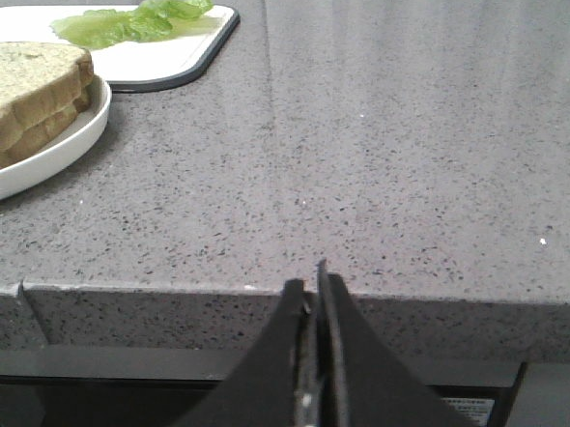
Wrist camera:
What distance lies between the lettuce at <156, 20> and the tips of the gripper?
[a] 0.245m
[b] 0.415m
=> b
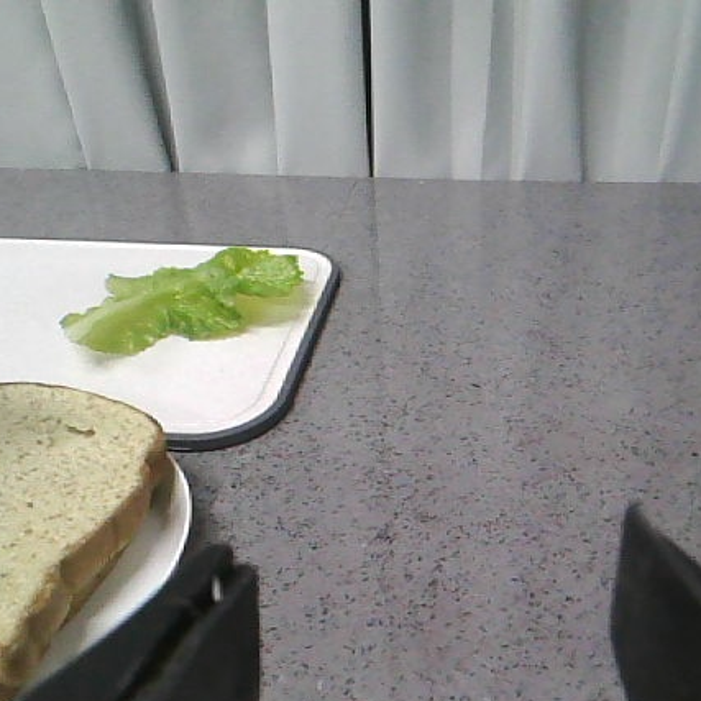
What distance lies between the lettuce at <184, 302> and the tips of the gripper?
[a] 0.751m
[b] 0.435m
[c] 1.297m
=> b
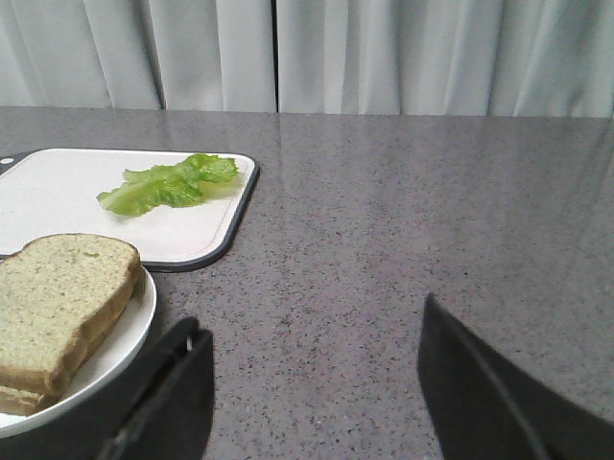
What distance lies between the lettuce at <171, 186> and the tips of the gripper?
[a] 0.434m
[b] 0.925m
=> a
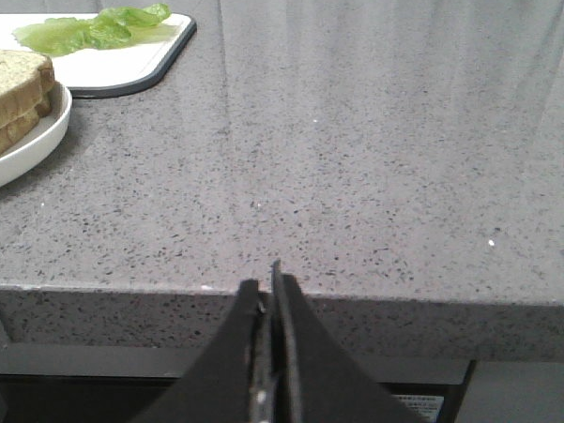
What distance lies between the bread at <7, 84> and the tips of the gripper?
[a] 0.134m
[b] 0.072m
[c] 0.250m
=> c
